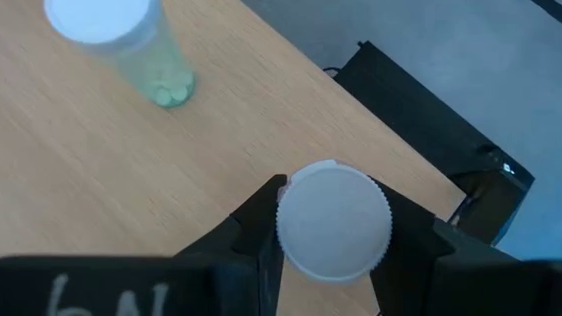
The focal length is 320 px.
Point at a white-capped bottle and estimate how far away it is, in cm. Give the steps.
Pixel: (333, 220)
Edges: (280, 197), (386, 250)
Size in the image = √((386 − 280)² + (250 − 197)²) = 119 px
Actual size ≈ 2.8 cm
Distance = focal length × actual size ÷ size in the image = 320 × 2.8 ÷ 119 = 7.5 cm
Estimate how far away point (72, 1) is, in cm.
7.8
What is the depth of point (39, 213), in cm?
12.6
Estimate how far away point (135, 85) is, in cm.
11.3
